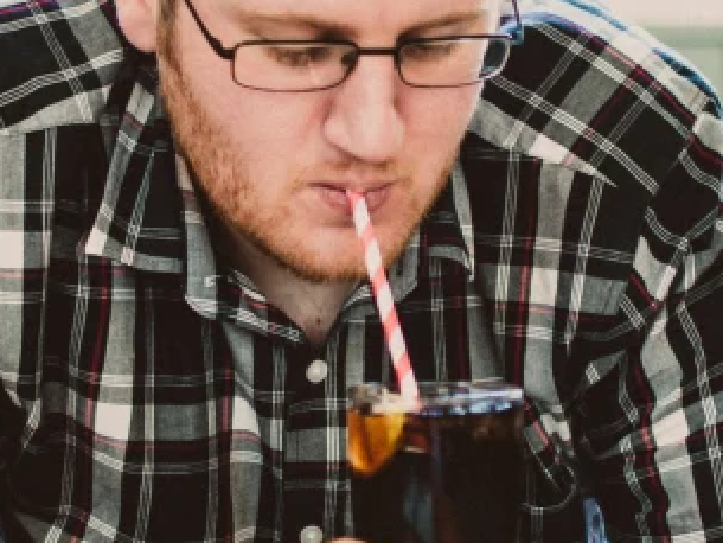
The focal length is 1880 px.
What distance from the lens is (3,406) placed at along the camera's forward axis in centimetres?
131

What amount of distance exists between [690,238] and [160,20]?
0.40 metres

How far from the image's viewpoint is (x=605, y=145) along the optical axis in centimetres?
136

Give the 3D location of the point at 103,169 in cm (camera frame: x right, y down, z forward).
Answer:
(-19, -7, 135)

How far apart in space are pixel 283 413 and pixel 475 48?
31 centimetres

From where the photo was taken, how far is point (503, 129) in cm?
138

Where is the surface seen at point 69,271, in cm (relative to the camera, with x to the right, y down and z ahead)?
(-21, 0, 133)

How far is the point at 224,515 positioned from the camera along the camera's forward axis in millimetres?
1349

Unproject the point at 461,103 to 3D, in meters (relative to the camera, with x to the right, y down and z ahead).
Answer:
(0.06, -0.11, 1.22)

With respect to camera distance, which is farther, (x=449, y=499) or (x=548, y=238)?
(x=548, y=238)

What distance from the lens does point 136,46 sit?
1.36 metres

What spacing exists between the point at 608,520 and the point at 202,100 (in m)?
0.43

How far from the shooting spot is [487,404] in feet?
2.97

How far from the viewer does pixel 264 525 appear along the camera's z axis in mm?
1351

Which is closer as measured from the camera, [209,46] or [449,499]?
[449,499]

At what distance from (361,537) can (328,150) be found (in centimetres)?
34

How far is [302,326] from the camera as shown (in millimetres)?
1364

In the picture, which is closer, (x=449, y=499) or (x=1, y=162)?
(x=449, y=499)

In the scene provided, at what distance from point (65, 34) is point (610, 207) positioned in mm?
422

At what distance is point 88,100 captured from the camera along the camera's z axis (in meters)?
1.35

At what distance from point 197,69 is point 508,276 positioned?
0.27 m
